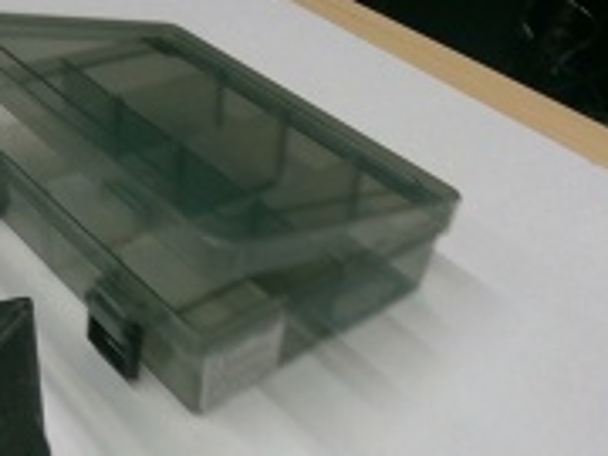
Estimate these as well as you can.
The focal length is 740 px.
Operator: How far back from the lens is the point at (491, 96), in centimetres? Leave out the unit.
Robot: 54.9
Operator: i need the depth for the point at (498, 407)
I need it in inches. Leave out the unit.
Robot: 10.6
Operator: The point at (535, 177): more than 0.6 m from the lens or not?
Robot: no
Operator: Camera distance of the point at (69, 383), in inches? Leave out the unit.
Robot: 9.8
